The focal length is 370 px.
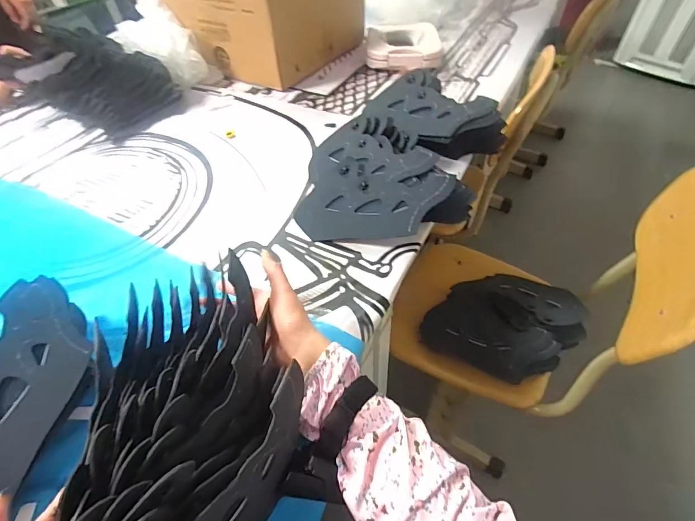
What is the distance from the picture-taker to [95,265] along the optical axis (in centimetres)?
50.5

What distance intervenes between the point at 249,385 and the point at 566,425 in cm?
105.6

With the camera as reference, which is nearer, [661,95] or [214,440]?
[214,440]

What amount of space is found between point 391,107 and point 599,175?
92.0cm

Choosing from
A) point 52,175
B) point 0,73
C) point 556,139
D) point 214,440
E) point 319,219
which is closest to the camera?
point 214,440

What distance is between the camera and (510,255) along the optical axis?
4.857ft

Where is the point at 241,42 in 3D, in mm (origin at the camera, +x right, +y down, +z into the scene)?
(-205, -420, 721)

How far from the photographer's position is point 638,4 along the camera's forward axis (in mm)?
1506

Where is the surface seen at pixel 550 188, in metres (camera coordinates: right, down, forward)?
(0.736, -0.262, 1.359)

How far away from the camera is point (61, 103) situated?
27.97 inches

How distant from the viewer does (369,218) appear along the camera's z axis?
0.51 m

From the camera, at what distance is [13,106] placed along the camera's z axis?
0.74 metres

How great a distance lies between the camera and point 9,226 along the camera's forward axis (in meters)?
0.55

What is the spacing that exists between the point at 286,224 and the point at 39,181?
429 millimetres

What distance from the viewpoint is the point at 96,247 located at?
0.52 m

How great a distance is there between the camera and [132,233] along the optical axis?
53.9 centimetres

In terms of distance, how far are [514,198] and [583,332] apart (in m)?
0.88

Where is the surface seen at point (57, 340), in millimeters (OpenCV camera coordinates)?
(-283, 78, 365)

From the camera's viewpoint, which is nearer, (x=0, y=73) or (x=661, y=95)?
(x=0, y=73)

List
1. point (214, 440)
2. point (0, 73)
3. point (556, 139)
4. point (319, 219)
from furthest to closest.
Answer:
point (556, 139) > point (0, 73) > point (319, 219) > point (214, 440)

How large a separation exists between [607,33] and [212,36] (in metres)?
1.78

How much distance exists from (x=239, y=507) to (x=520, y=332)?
55.1cm
